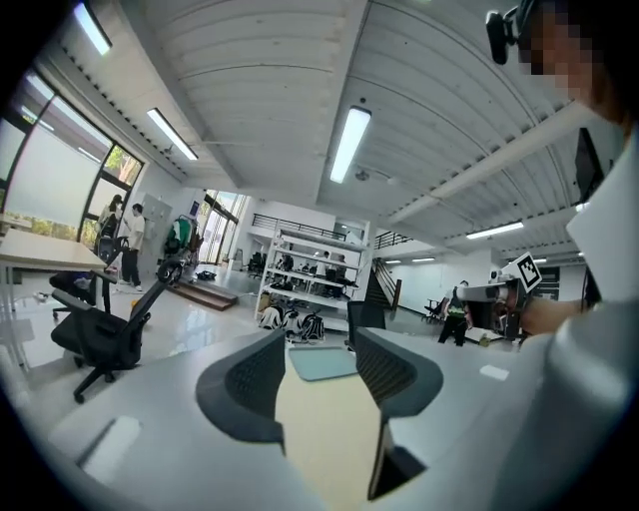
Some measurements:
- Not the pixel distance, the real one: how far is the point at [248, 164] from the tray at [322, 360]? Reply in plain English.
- 3.34 m
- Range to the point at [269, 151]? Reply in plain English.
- About 2.13 m from the camera.
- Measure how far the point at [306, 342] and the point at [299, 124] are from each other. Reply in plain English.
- 3.17 m
